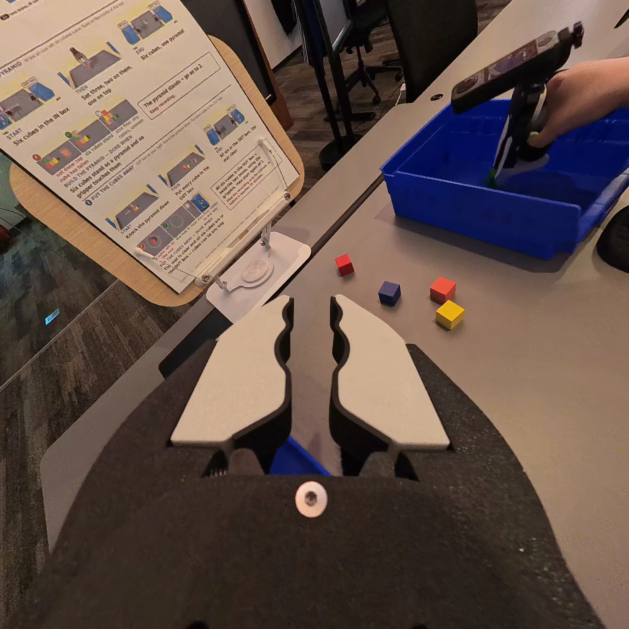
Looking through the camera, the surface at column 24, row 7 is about 28.4 cm away.
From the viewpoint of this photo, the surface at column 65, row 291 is 271.5 cm away.
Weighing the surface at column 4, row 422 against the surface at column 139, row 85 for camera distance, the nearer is the surface at column 139, row 85.
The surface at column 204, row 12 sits 66.3 cm from the camera.
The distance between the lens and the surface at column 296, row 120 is 290.1 cm.
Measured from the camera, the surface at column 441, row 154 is 53.7 cm away.
